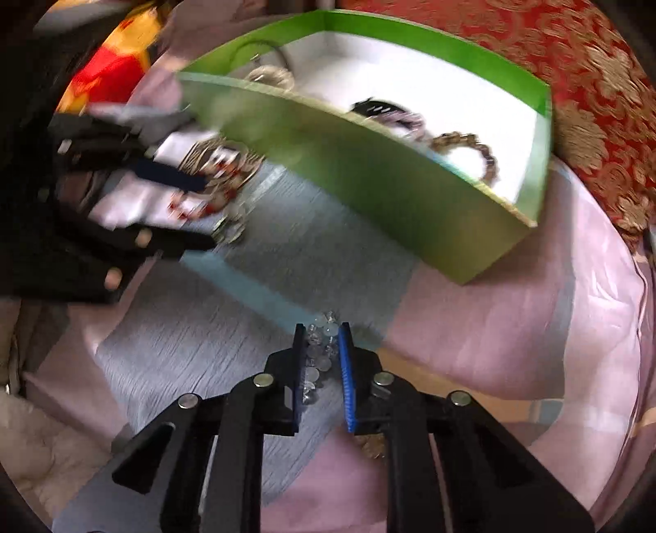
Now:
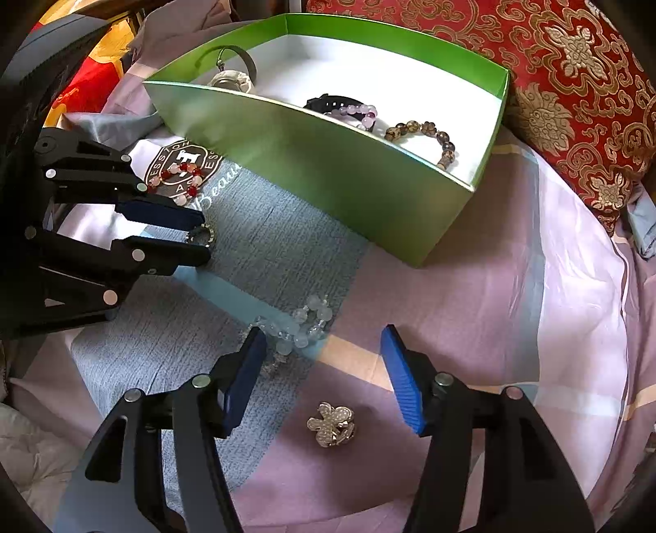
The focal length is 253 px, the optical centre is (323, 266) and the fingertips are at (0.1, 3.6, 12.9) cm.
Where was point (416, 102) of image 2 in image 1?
[457, 112]
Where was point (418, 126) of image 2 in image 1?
[461, 138]
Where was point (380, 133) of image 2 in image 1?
[426, 143]
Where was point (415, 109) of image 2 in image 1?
[457, 119]
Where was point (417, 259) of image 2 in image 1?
[464, 278]
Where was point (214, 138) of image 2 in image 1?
[253, 136]
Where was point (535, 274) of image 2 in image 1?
[566, 294]
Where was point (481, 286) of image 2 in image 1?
[520, 305]
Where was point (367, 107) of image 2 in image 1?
[415, 115]
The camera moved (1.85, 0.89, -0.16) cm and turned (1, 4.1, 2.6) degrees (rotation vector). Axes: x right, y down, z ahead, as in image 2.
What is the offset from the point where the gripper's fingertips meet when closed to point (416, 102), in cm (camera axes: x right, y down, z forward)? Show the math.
In image 1: (457, 112)
Lens distortion: too large to triangulate
Depth by eye ≈ 19.3 cm
Right of the camera ≈ 8.9 cm
Down from the camera ≈ -15.8 cm
From the fingertips = (right, down, depth) − fingertips = (8.9, -15.8, 19.3) − (0.1, 3.6, 12.9) = (8.8, -19.4, 6.4) cm
Between the fingers? no
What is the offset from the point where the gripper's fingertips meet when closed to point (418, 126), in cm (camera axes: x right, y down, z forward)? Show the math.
In image 1: (461, 138)
Lens distortion: too large to triangulate
Depth by eye ≈ 17.3 cm
Right of the camera ≈ 7.7 cm
Down from the camera ≈ -11.5 cm
From the fingertips = (right, down, depth) − fingertips = (7.7, -11.5, 17.3) − (0.1, 3.6, 12.9) = (7.6, -15.1, 4.4) cm
Between the fingers? no
